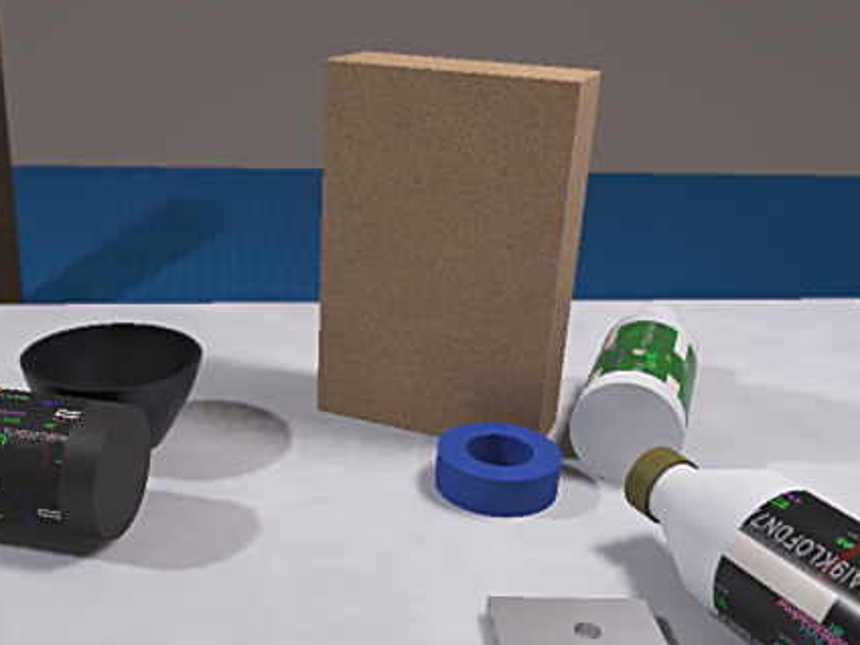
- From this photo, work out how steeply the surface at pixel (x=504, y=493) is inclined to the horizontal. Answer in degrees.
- 90°
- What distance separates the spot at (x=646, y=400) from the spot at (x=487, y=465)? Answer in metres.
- 0.081 meters
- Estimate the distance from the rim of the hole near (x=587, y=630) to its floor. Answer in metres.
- 0.004 meters
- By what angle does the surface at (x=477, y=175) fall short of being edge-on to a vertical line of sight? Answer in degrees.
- 0°
